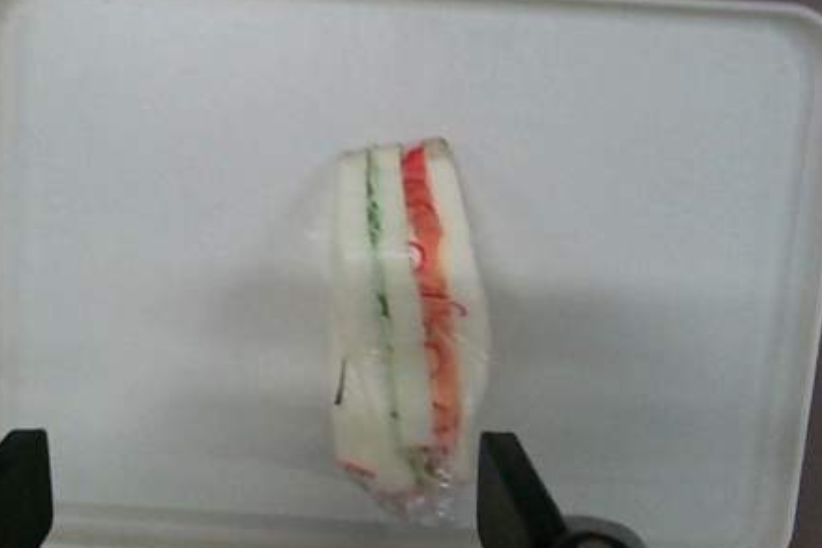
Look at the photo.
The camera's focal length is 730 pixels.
Would someone be mistaken to describe the tray located at (132, 218) as smaller than the sandwich located at (404, 321)?
=> Yes
If a slot were cut just big enough for the sandwich located at (404, 321) to pass through lying flat, could the tray located at (132, 218) also pass through it?
=> No
Which vertical edge of the picture, left or right, is nearest to the tray located at (132, 218)?
=> Left
